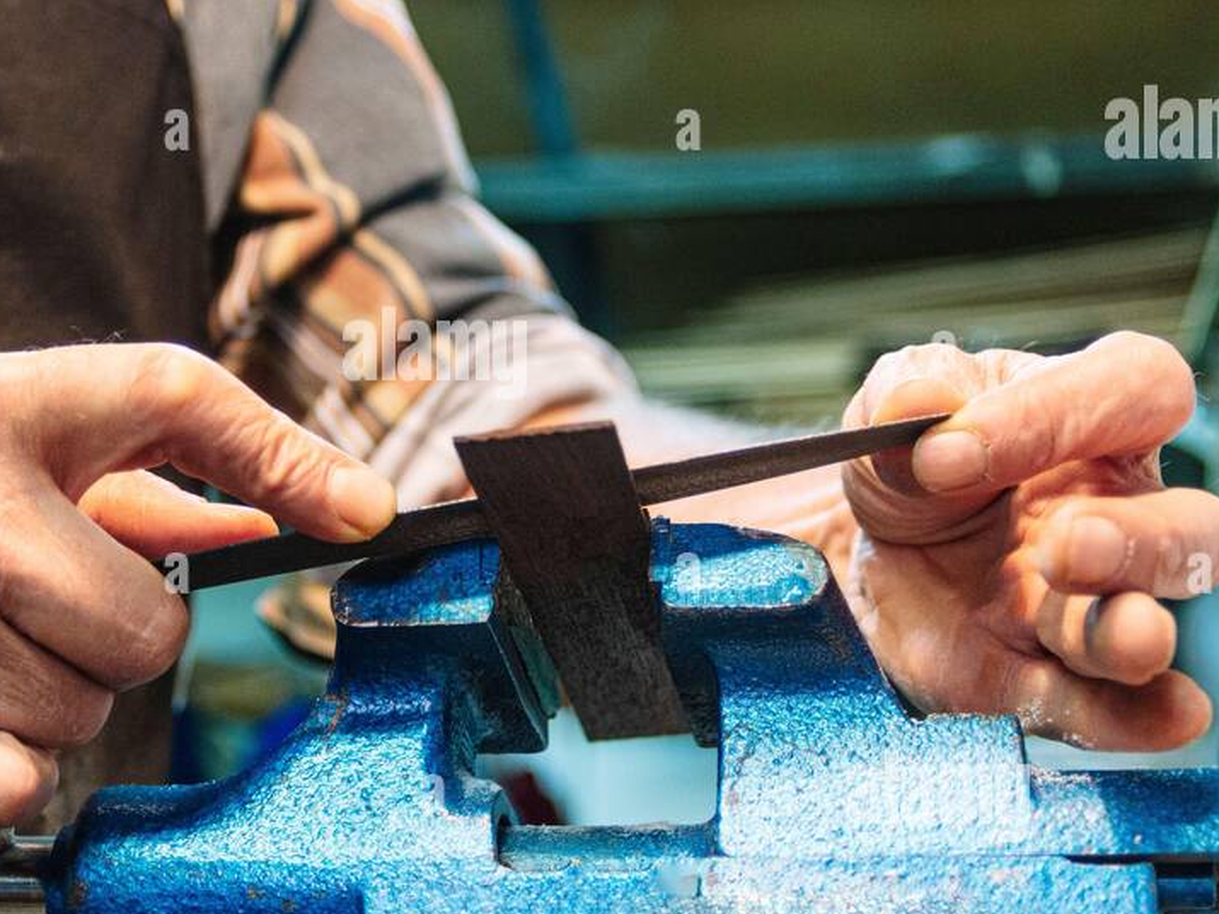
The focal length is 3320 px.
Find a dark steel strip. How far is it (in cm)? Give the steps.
Position in the image: (479, 529)
Edge pixels: (188, 575), (938, 415)
Span in pixels = √((938 − 188)² + (575 − 415)²) = 767 px
Physical span ≈ 17.8 cm
Depth = focal length × physical span / span in pixels = 3320 × 17.8 / 767 = 77.0 cm
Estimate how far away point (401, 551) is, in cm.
77.5
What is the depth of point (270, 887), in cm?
73.7
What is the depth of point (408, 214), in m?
1.096
